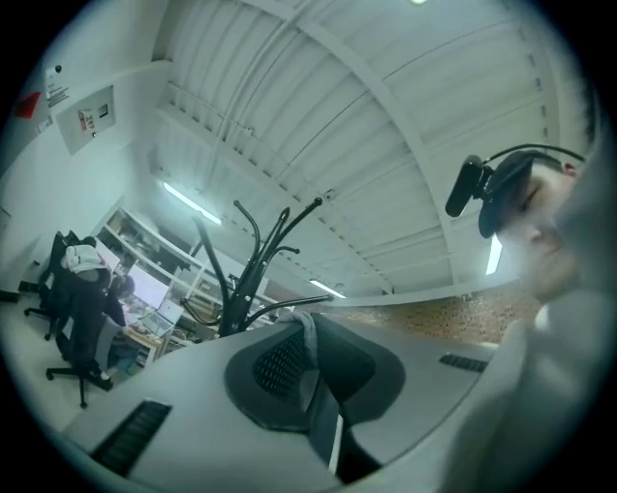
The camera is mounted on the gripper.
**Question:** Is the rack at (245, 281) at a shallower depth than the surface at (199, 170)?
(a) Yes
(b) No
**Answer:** a

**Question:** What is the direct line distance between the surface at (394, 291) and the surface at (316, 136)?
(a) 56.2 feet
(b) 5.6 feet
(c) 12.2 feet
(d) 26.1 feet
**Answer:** c

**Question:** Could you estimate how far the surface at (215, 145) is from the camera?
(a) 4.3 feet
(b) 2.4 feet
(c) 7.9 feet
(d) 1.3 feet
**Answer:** a

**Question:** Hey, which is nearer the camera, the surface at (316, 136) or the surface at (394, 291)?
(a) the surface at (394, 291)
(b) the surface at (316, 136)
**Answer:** b

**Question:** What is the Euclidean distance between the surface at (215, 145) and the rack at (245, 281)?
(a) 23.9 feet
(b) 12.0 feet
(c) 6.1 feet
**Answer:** c

